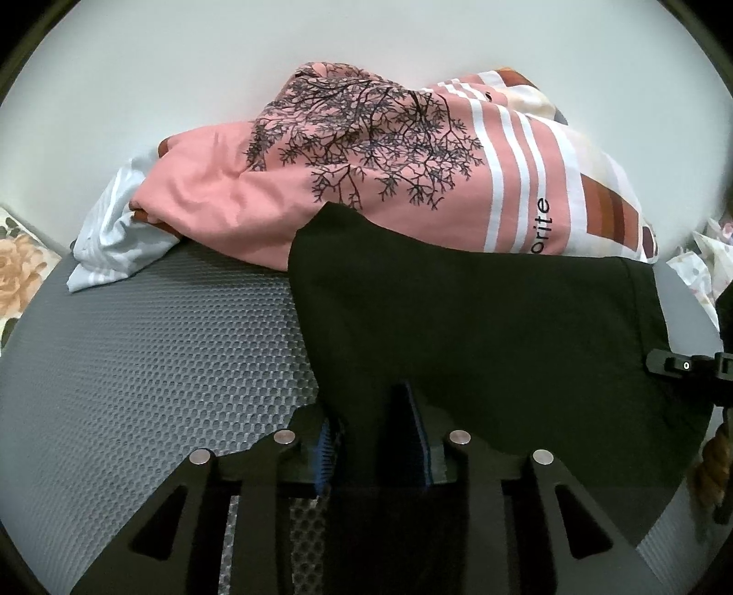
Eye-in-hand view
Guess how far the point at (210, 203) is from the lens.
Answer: ~6.5 inches
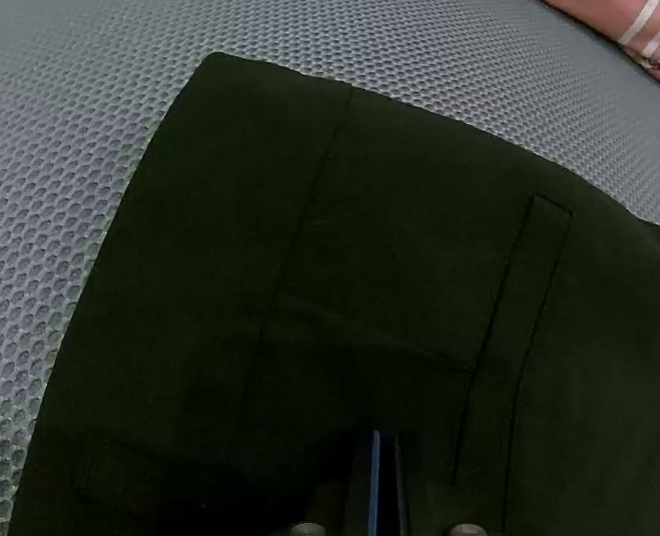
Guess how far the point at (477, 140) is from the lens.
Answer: ~6.1 inches
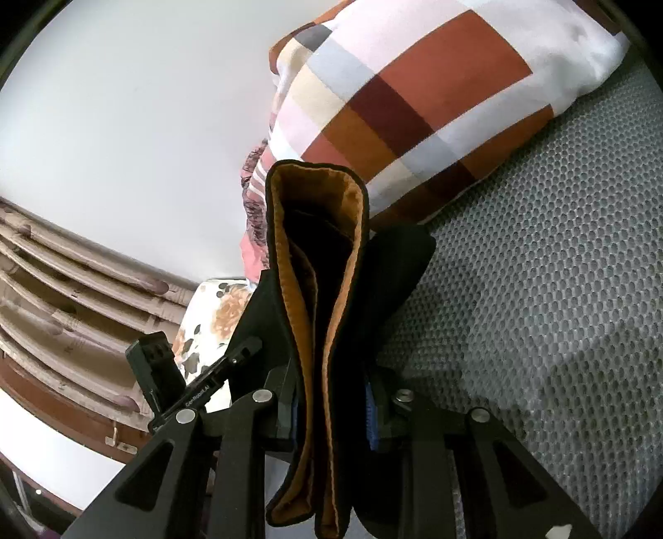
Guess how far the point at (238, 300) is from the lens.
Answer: ~31.1 inches
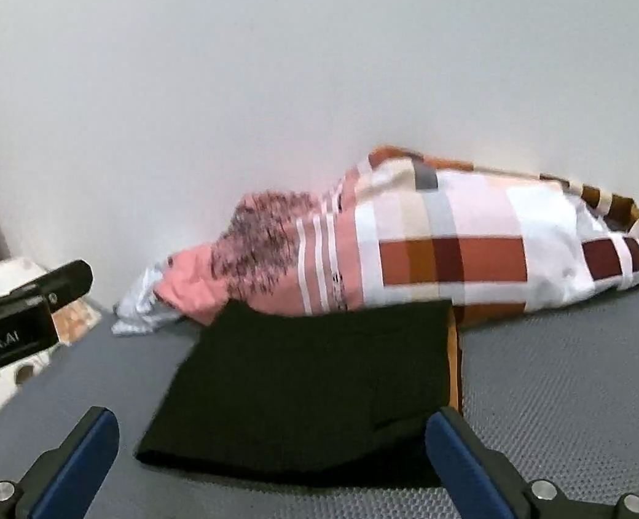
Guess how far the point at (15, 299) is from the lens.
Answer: ~4.2 inches
